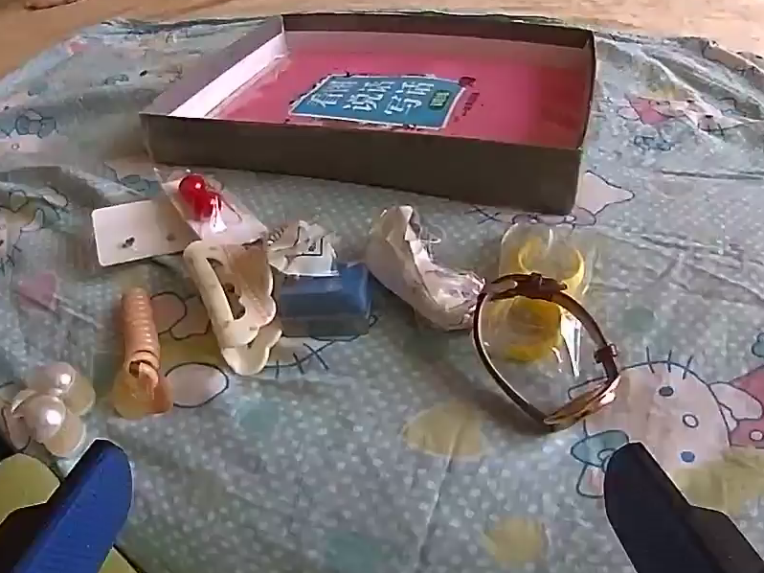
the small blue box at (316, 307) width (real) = 3 cm.
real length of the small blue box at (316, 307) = 4 cm.
